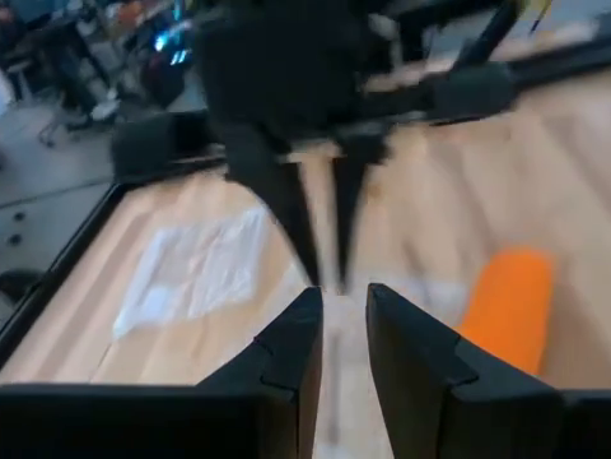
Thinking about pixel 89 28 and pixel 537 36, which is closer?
pixel 537 36

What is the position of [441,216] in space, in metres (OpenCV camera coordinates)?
(0.129, -0.013, 0.389)

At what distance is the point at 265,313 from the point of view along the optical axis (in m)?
0.368

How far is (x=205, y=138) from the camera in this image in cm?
21.2

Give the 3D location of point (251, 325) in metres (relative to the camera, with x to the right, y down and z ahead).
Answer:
(-0.047, 0.084, 0.362)

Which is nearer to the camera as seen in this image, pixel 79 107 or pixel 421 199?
pixel 421 199

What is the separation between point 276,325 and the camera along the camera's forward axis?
0.257ft

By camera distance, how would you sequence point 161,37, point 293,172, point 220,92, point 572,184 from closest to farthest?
point 220,92, point 293,172, point 572,184, point 161,37

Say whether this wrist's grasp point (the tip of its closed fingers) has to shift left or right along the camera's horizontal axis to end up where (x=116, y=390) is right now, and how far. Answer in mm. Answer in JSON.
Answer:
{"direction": "left", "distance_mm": 28}

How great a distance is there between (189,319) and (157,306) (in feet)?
0.169

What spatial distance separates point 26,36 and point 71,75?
43.0 centimetres

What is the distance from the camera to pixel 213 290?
1.358 ft

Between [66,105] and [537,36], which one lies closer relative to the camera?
[537,36]

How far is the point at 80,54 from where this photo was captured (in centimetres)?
378.4

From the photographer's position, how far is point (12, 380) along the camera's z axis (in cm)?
42.3

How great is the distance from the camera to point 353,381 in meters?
0.290

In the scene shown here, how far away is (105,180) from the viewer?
10.112ft

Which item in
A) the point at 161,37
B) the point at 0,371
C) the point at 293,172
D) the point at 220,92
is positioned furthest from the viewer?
the point at 161,37

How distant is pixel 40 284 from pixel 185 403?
0.556m

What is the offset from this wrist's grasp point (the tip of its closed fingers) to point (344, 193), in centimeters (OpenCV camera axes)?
(0.7, -3.7, 8.8)

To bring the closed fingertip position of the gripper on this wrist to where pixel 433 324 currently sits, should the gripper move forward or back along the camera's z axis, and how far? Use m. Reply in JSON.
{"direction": "back", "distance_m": 0.029}

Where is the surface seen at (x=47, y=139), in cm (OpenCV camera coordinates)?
(-273.3, -95.3, 438.1)

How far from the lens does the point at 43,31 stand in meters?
3.514

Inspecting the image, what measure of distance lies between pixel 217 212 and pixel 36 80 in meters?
4.300

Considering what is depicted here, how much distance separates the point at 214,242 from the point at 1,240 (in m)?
3.150

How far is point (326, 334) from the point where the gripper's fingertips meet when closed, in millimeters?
229

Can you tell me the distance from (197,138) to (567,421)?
7.97 inches
